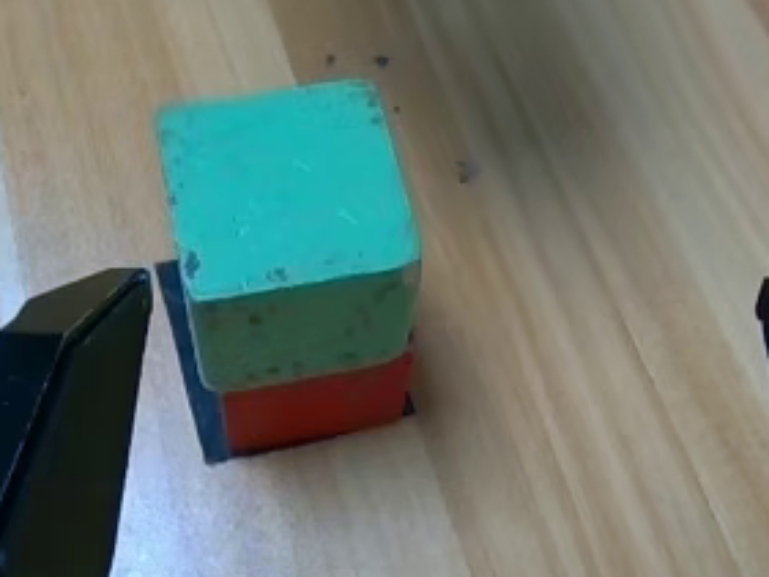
Prompt: What's the distance from my viewpoint to the green block at (299,244)? A rough figure will do. Say it as you would aloud.
Response: One hundred eighty-nine millimetres.

Prompt: The green block at (299,244) width? A rough figure will do. Say it as you would aloud.
Response: Forty-one millimetres.

Prompt: depth from camera for the red block at (365,397)
A rough figure will do. Say it as you would aloud.
Response: Two hundred twenty-six millimetres.

